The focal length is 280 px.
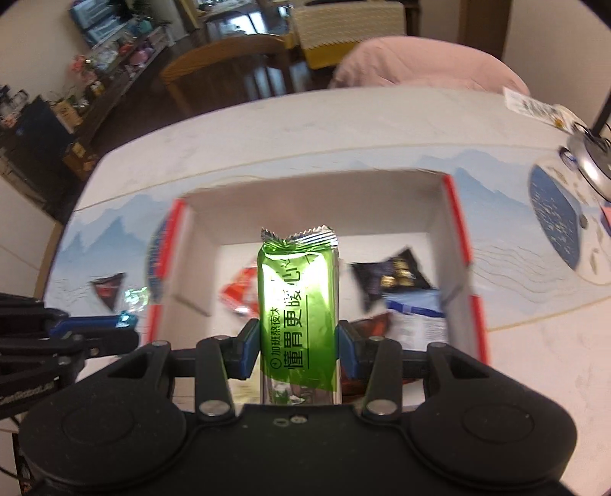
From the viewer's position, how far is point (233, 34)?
2416mm

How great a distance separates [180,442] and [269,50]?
968 mm

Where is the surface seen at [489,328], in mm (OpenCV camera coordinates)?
(215, 79, 265)

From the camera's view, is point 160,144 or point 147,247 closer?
point 147,247

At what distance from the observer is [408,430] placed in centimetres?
4.9

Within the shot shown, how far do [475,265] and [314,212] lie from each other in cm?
20.6

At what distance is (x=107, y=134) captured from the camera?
7.030 ft

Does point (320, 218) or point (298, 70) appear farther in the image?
point (298, 70)

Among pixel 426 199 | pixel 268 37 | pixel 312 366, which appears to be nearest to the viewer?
pixel 312 366

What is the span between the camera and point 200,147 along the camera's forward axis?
0.49m

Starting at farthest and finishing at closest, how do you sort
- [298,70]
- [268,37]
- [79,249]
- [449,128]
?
[298,70] → [268,37] → [79,249] → [449,128]

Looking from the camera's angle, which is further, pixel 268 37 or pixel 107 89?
pixel 107 89

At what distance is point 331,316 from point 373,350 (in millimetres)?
44

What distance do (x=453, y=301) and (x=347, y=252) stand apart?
0.14 meters

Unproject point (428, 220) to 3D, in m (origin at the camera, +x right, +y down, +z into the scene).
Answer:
(0.147, -0.045, 0.304)

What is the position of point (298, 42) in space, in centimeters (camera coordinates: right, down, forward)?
(-1.3, -144.3, 149.2)

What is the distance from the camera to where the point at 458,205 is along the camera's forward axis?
0.22m

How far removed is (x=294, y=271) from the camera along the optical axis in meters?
0.15

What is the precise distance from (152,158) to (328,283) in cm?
53.9

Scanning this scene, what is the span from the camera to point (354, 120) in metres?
0.44

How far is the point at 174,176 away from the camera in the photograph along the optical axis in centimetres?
46.6

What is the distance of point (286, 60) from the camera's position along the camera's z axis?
2.428ft

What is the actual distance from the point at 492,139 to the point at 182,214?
0.49m
